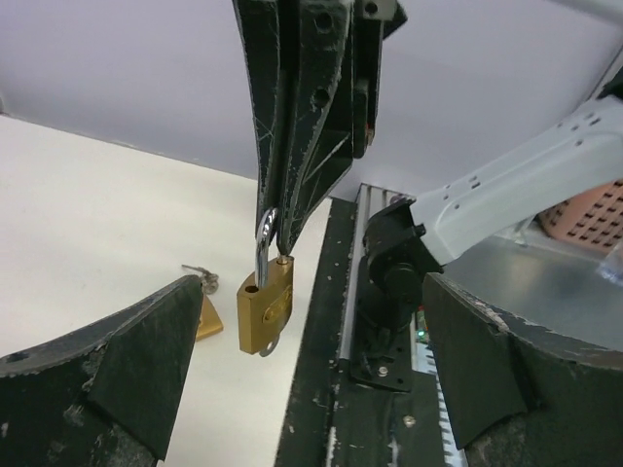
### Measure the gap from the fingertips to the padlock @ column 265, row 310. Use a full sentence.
The distance from the fingertips to the padlock @ column 265, row 310 is 2.3 inches.

